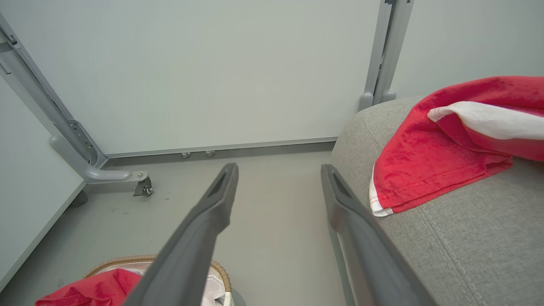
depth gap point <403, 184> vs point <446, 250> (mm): 53
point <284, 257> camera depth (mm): 516
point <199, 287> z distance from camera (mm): 64
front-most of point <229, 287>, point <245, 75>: point <229, 287>
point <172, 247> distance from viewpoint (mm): 64
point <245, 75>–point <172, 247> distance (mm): 596
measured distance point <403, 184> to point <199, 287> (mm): 251
